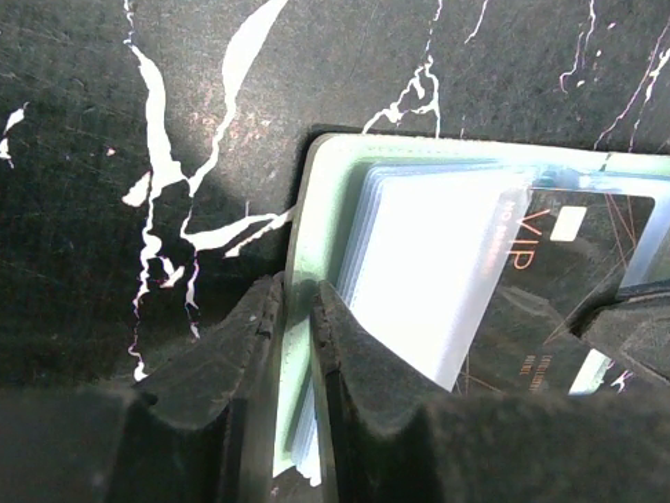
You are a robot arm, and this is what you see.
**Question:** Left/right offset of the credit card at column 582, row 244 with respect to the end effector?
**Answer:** 8.8 cm to the right.

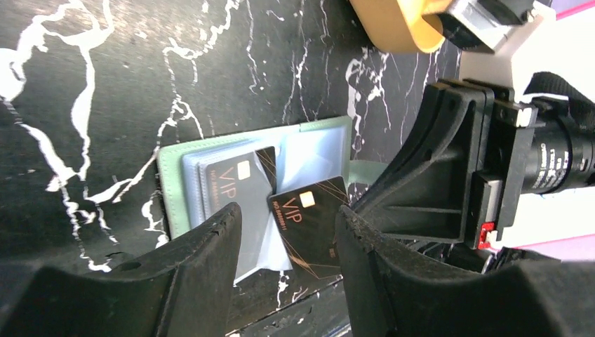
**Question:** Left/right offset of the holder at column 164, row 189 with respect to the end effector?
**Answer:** 6.9 cm to the left.

